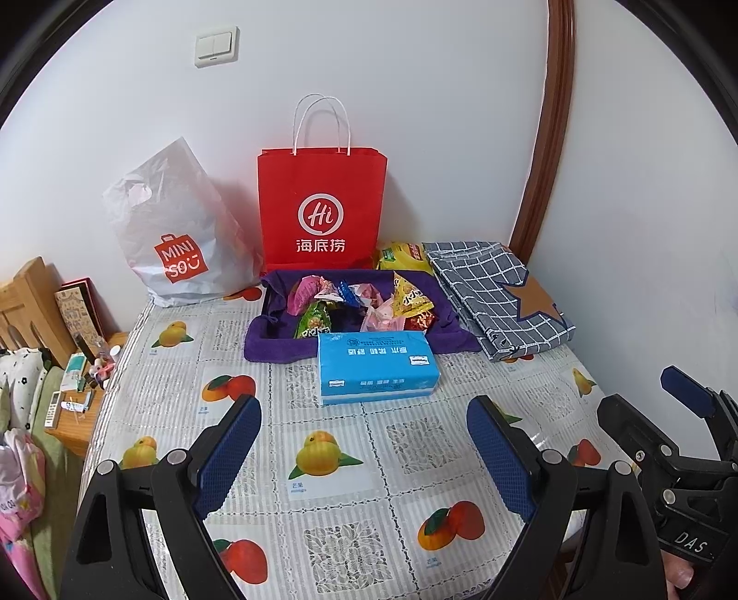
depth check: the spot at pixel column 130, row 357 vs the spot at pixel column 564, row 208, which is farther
The spot at pixel column 564, row 208.

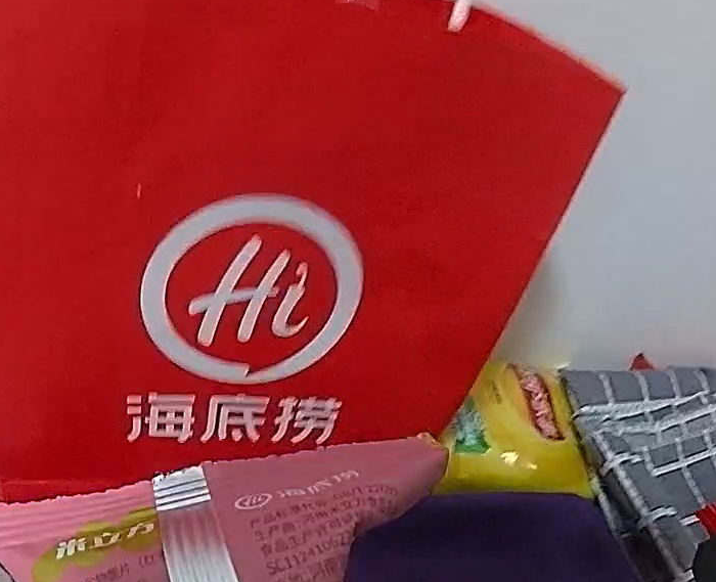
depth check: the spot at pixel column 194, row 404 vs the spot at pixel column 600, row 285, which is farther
The spot at pixel column 600, row 285.

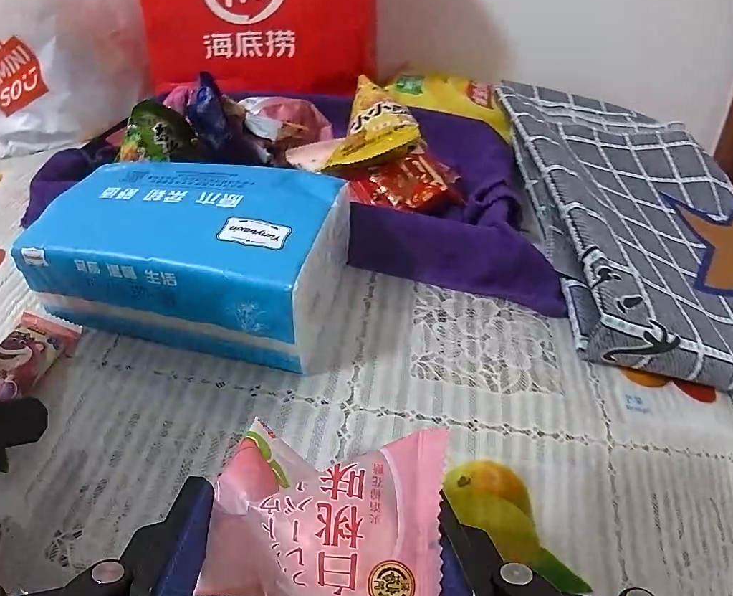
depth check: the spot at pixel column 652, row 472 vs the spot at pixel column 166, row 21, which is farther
The spot at pixel column 166, row 21.

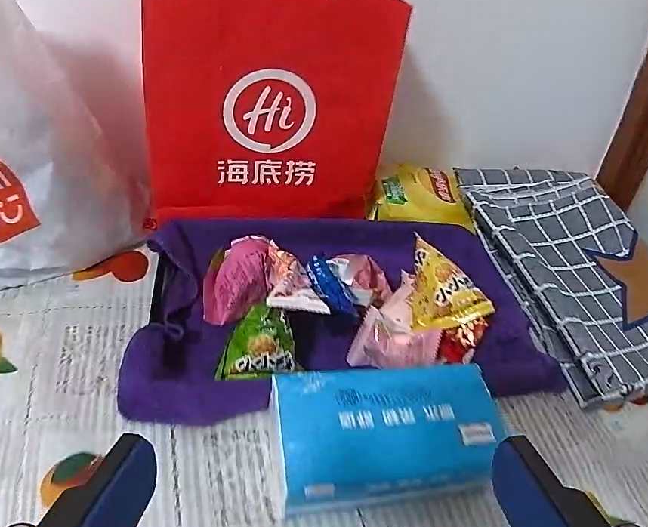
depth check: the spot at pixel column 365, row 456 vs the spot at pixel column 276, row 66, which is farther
The spot at pixel column 276, row 66.

